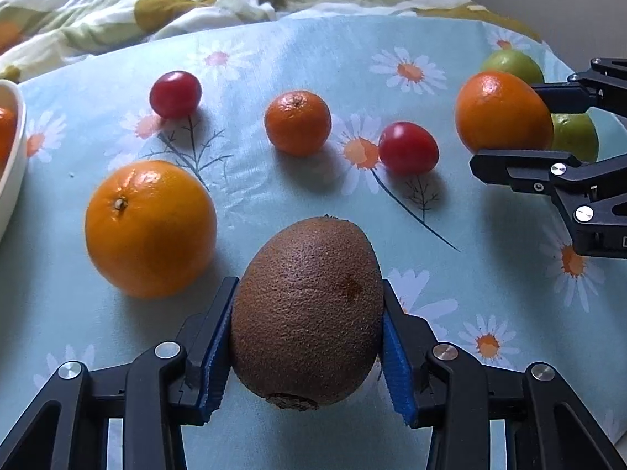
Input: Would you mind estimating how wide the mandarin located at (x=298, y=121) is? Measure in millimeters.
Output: 36mm
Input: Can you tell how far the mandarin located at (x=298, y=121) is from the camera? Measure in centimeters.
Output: 17.0cm
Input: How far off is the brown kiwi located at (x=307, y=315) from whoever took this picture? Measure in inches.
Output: 3.5in
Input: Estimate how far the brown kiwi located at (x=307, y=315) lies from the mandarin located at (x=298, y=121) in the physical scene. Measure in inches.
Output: 4.3in
